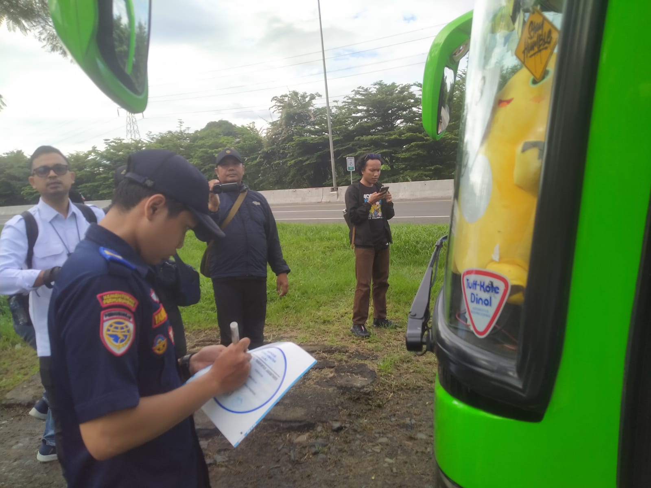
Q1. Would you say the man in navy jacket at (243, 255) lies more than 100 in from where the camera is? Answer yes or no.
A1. Yes.

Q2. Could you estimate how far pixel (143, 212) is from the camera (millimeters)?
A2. Roughly 1800 mm.

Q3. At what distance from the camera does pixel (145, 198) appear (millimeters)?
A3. Roughly 1793 mm.

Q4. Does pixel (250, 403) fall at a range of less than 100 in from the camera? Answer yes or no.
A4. Yes.

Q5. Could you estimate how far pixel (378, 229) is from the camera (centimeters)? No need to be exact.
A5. Roughly 507 cm.

